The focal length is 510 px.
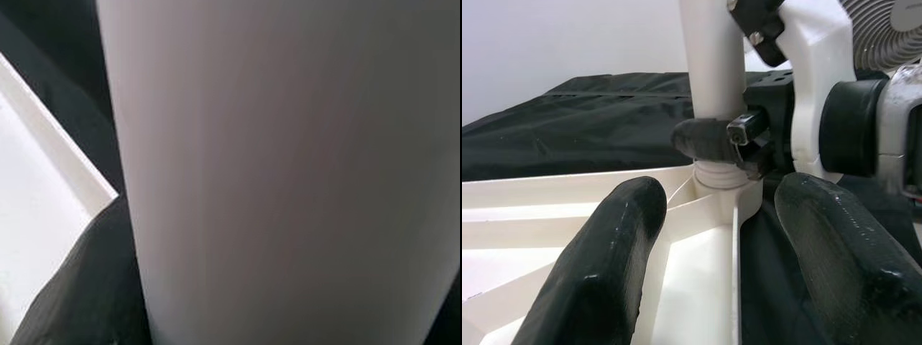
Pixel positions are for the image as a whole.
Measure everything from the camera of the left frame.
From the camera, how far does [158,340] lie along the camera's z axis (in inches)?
2.44

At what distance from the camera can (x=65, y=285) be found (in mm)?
62

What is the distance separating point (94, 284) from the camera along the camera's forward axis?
0.06 m

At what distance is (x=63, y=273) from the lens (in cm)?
6.5

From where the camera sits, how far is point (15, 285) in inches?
6.08

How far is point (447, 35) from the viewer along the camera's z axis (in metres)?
0.04

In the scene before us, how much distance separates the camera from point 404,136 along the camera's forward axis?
4.8 centimetres

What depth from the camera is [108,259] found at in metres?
0.06

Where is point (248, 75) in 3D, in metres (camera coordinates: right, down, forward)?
(0.002, -0.009, 0.045)

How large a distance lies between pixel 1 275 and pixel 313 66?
0.14 meters

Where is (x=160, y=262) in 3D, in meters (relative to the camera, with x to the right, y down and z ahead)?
(-0.008, 0.010, 0.055)

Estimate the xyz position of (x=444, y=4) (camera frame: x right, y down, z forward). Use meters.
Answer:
(0.018, -0.014, 0.041)

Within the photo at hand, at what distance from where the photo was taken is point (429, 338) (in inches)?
2.43

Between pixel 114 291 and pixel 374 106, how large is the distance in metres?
0.04
